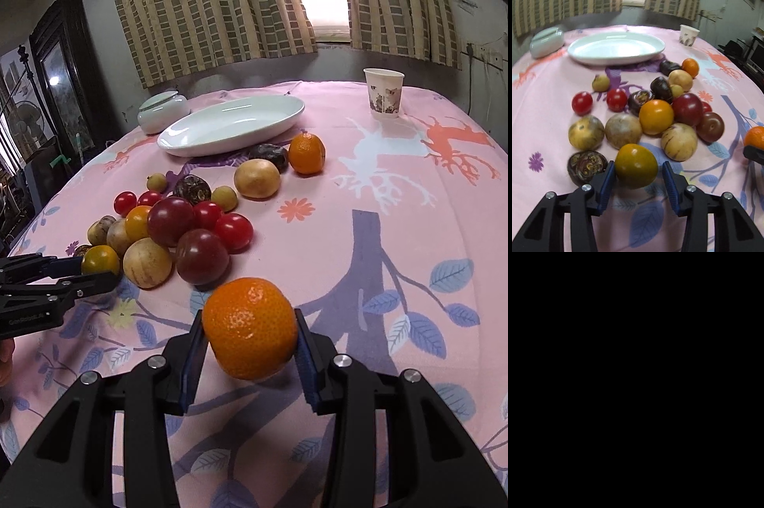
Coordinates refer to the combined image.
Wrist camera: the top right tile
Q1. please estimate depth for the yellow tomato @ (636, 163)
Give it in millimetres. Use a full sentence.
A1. The z-distance from the camera to the yellow tomato @ (636, 163) is 99 mm.

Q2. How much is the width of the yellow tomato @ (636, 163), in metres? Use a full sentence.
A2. The yellow tomato @ (636, 163) is roughly 0.037 m across.

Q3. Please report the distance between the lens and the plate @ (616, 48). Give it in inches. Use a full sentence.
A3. From where the picture was taken, the plate @ (616, 48) is about 11.4 in away.

